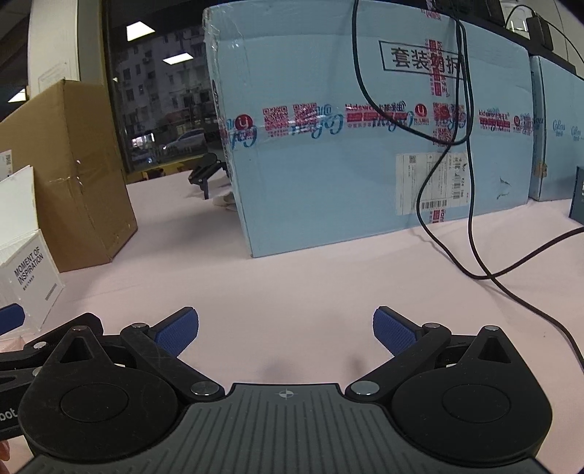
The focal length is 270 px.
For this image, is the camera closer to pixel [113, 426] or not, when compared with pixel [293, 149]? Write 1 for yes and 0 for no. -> 1
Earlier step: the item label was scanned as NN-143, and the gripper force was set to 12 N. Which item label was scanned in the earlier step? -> The scanned item label was NN-143.
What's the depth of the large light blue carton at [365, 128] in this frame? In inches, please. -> 10.2 in.
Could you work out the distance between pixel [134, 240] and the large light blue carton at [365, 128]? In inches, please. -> 15.5 in.
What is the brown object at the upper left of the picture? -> It is a cardboard box.
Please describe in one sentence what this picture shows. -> A black gripper is positioned over a pale tabletop on which light blue boxes, a brown cardboard box, a white box and black cables can be seen.
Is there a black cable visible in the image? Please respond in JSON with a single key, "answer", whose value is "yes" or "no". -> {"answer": "yes"}
